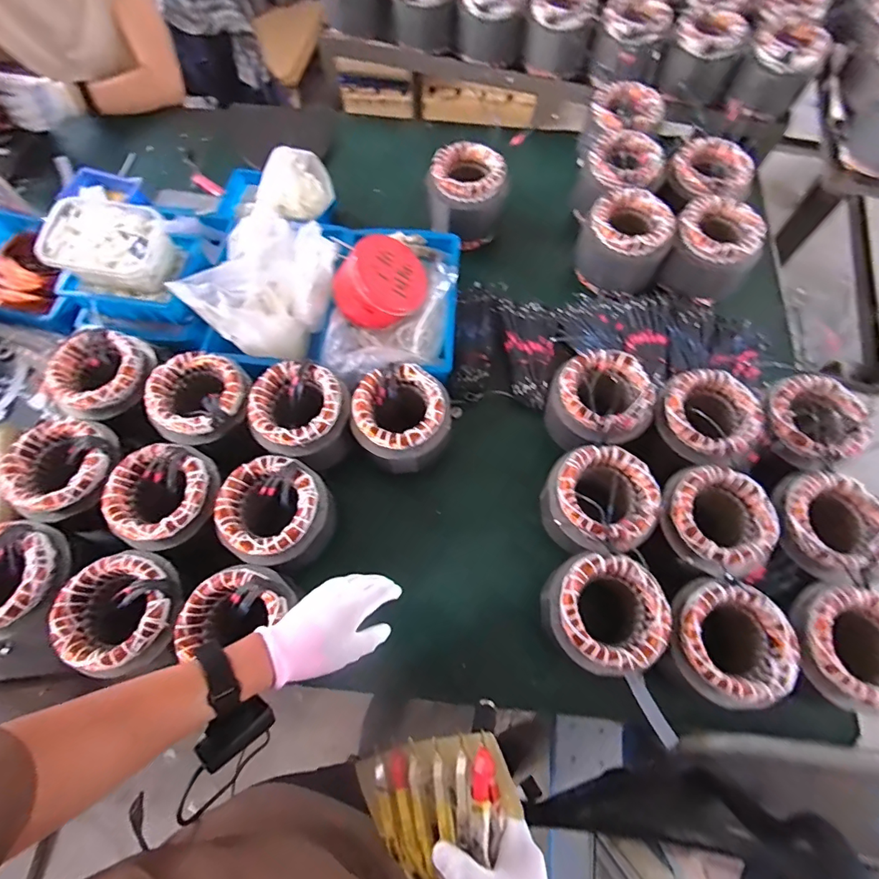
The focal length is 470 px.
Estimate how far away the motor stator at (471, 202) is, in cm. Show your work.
Endpoints: (464, 140), (464, 250)
Actual span ~ 21.0 cm
Span in pixels = 250 - 140 = 110 px
Depth = focal length * actual span / span in pixels = 470 * 21.0 / 110 = 89.7 cm
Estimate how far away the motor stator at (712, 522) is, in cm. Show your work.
Endpoints: (659, 523), (779, 523)
Actual span ~ 16.4 cm
Span in pixels = 779 - 659 = 120 px
Depth = focal length * actual span / span in pixels = 470 * 16.4 / 120 = 64.2 cm
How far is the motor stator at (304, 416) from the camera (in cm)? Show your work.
Endpoints: (310, 362), (310, 466)
Actual span ~ 16.2 cm
Span in pixels = 466 - 362 = 104 px
Depth = focal length * actual span / span in pixels = 470 * 16.2 / 104 = 73.2 cm
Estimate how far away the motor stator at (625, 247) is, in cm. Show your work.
Endpoints: (626, 187), (626, 294)
Actual span ~ 19.3 cm
Span in pixels = 294 - 187 = 107 px
Depth = focal length * actual span / span in pixels = 470 * 19.3 / 107 = 84.8 cm
